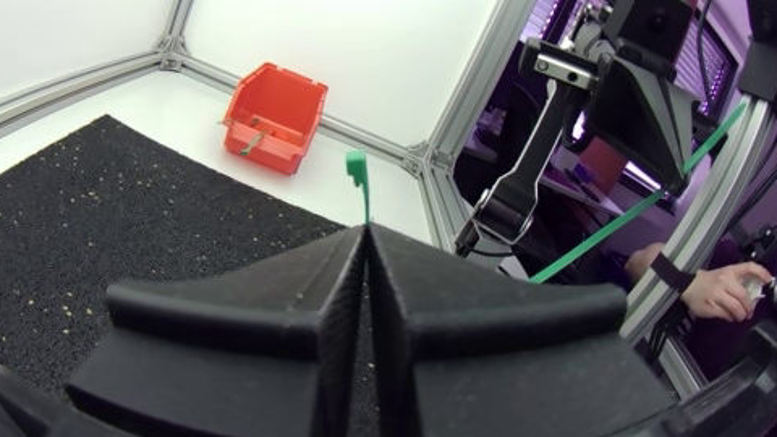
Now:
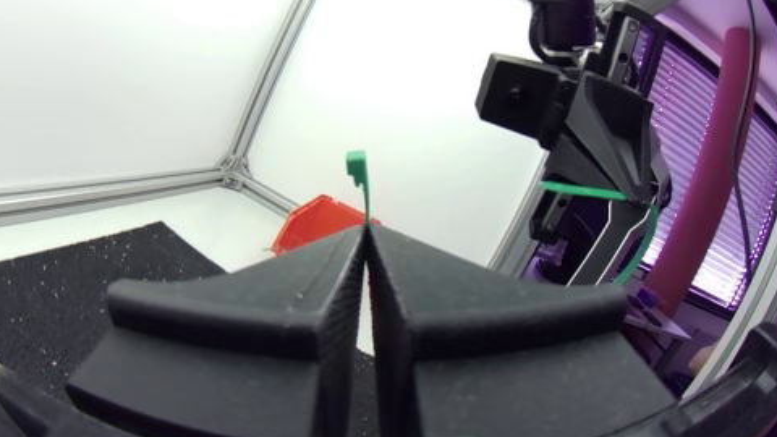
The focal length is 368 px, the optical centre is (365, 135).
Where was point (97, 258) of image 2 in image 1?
[50, 168]
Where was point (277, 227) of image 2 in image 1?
[225, 102]
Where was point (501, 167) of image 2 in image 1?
[446, 35]
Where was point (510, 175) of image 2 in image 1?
[455, 43]
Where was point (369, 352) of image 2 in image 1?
[335, 218]
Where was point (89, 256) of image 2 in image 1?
[41, 169]
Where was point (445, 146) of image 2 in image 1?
[389, 9]
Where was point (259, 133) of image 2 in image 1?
[195, 9]
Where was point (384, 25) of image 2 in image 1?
out of view
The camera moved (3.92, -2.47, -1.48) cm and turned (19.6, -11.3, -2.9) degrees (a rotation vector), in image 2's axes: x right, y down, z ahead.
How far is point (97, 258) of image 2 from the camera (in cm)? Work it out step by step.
Match in image 1: (50, 168)
Lens distortion: too large to triangulate
Depth by eye ≈ 37.8 cm
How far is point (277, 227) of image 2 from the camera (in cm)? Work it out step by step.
Match in image 1: (225, 102)
Lens distortion: too large to triangulate
Depth by eye ≈ 81.2 cm
